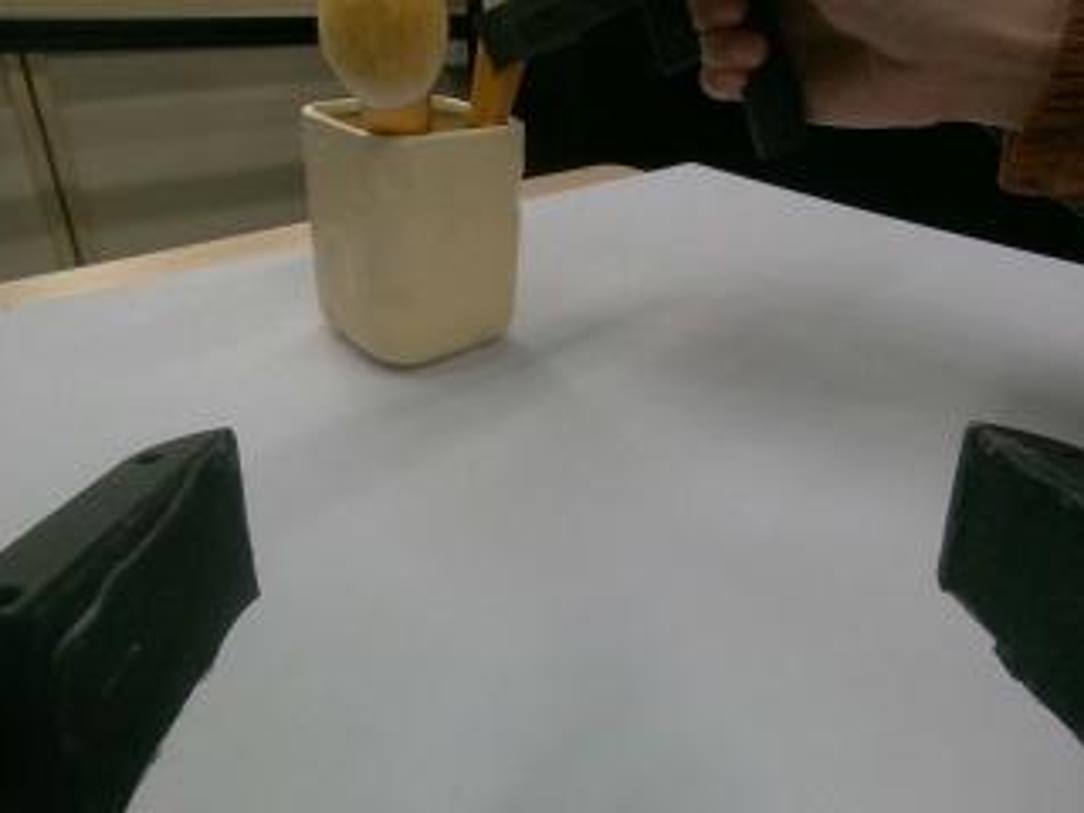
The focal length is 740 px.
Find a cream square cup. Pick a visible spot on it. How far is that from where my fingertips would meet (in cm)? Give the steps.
Where the fingertips would meet: at (585, 455), depth ≈ 11.4 cm
Cream square cup: at (414, 211), depth ≈ 30.7 cm
Forward = object depth − fingertip depth = 30.7 − 11.4 = 19.3 cm
Right of the fingertips ≈ -5.5 cm
Down from the fingertips ≈ -8.9 cm
Straight-line distance = √(forward² + right² + down²) = √(19.3² + (-5.5)² + (-8.9)²) = 22.0 cm
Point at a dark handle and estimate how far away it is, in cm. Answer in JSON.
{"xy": [774, 93], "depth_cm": 32.9}
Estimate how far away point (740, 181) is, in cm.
68.6
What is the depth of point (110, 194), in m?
1.39
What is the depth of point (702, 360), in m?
0.38
